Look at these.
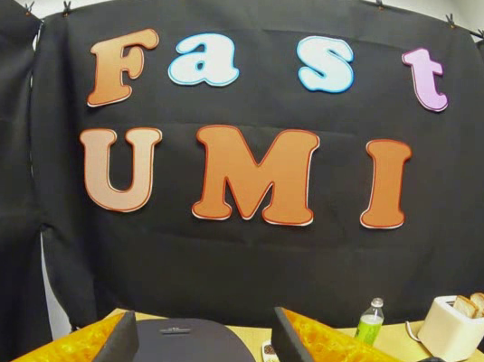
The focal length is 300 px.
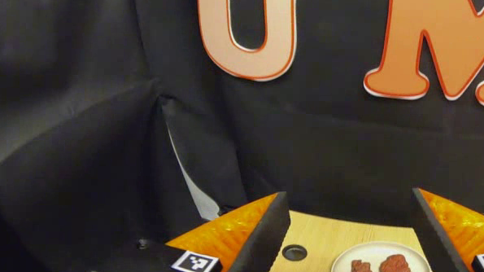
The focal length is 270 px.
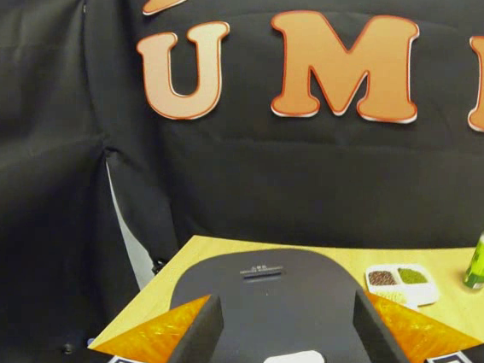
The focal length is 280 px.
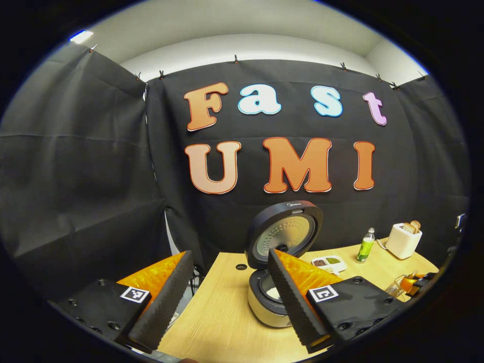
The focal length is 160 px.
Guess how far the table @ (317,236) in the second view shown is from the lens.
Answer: Measured from the camera, the table @ (317,236) in the second view shown is 60.0 centimeters away.
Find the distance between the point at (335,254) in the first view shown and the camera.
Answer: The camera sees the point at (335,254) in the first view shown at a depth of 83.3 centimeters.
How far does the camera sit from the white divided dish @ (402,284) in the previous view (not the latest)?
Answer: From the lens, the white divided dish @ (402,284) in the previous view (not the latest) is about 47.5 centimeters away.
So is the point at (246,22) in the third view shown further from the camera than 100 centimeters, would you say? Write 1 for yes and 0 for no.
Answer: 0
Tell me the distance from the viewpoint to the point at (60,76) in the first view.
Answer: The point at (60,76) in the first view is at a depth of 91.6 centimeters.
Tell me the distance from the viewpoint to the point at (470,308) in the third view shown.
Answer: From the look of it, the point at (470,308) in the third view shown is 34.5 centimeters from the camera.
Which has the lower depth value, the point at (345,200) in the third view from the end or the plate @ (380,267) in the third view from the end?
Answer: When the point at (345,200) in the third view from the end and the plate @ (380,267) in the third view from the end are compared by distance to the camera, the closer is the plate @ (380,267) in the third view from the end.
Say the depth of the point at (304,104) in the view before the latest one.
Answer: The depth of the point at (304,104) in the view before the latest one is 63.0 centimeters.
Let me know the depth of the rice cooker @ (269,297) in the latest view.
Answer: The camera is separated from the rice cooker @ (269,297) in the latest view by 30.1 centimeters.
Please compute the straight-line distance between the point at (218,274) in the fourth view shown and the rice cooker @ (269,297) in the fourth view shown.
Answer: As the crow flies, the point at (218,274) in the fourth view shown to the rice cooker @ (269,297) in the fourth view shown is 40.4 centimeters.
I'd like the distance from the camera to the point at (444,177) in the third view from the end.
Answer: Seen from the camera, the point at (444,177) in the third view from the end lies at a depth of 43.2 centimeters.
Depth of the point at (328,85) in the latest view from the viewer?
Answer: Along the camera's viewing axis, the point at (328,85) in the latest view is 70.4 centimeters out.
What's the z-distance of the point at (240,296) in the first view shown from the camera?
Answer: The estimated depth of the point at (240,296) in the first view shown from the camera is 85.0 centimeters.
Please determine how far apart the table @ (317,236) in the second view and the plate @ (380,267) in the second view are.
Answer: The 3D distance between the table @ (317,236) in the second view and the plate @ (380,267) in the second view comes to 18.7 centimeters.
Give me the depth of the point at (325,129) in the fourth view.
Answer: The z-distance from the camera to the point at (325,129) in the fourth view is 74.2 centimeters.
